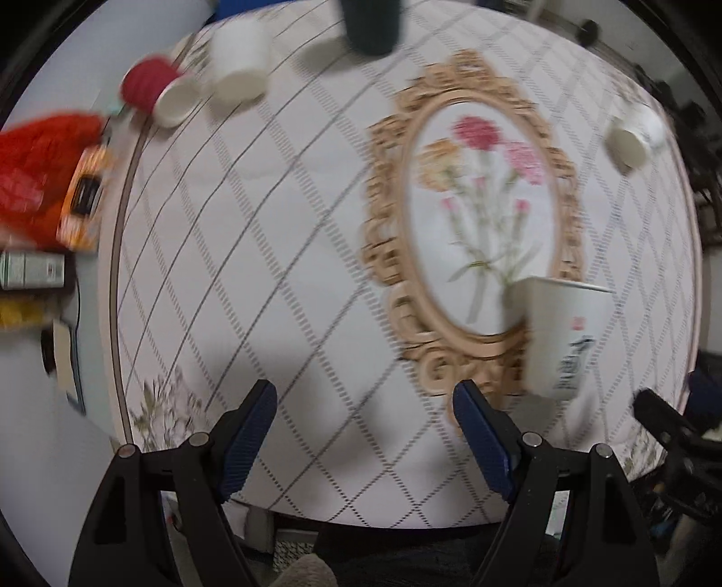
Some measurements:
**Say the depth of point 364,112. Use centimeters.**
The camera sees point 364,112 at a depth of 25.1 cm.

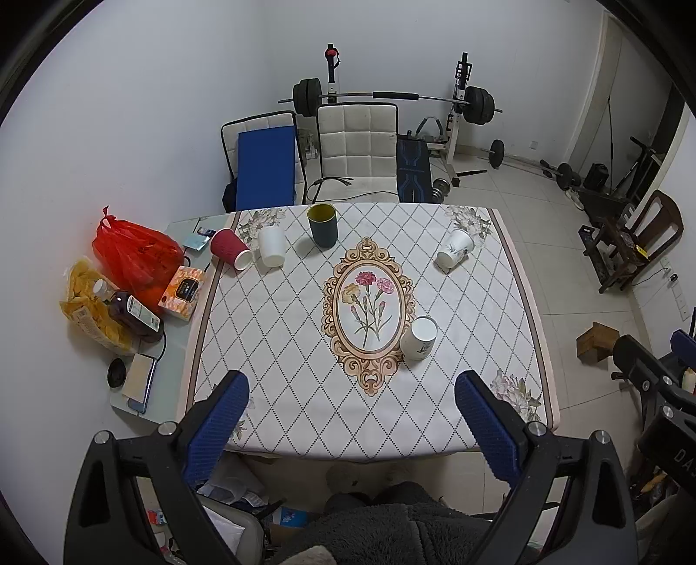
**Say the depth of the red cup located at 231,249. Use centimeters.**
The camera sees the red cup located at 231,249 at a depth of 68.8 cm.

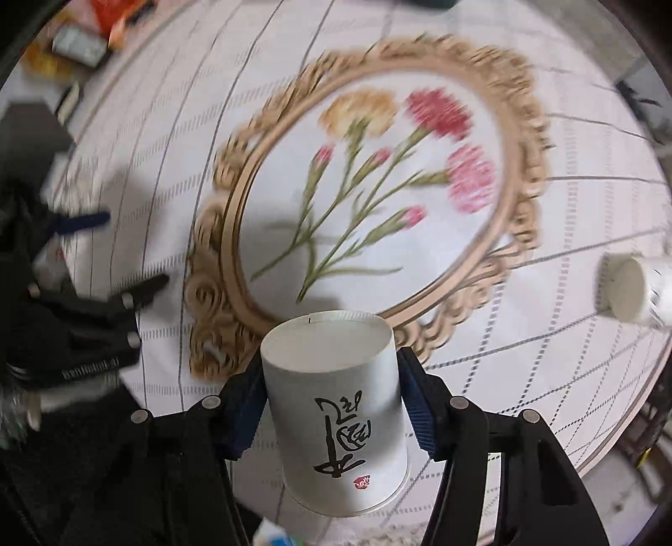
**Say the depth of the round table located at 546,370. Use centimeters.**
The camera sees the round table located at 546,370 at a depth of 17.1 cm.

